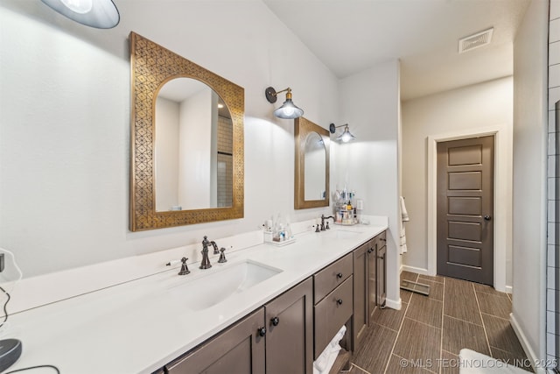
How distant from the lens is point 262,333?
0.79 metres

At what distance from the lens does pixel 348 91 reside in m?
2.70

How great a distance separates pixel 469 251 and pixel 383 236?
1743mm

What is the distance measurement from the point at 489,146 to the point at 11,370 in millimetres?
4266

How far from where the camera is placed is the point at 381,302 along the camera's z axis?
2160 mm

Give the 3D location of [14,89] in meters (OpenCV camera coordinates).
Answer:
(-0.90, -0.33, 0.69)

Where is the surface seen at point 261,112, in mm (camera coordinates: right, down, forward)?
(-150, -591, 1625)

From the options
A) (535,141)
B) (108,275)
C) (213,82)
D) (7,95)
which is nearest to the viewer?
(7,95)

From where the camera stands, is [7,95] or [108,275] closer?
[7,95]

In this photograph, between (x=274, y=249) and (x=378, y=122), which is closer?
(x=274, y=249)

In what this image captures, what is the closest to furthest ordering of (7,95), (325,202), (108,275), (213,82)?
(7,95)
(108,275)
(213,82)
(325,202)

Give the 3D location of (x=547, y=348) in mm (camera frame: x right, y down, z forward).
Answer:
(1740, 1048, 1330)

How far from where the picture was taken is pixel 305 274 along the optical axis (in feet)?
3.34

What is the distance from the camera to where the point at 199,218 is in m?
1.18

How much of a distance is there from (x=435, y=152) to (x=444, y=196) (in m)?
0.68

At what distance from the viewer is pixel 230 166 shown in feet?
4.46

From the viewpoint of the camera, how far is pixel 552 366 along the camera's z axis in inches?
51.4

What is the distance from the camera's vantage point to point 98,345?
548 mm

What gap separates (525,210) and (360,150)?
148 cm

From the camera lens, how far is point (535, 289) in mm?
1463

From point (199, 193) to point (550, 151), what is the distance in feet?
7.57

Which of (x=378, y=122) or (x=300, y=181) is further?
(x=378, y=122)

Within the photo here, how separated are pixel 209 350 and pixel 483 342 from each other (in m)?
2.38
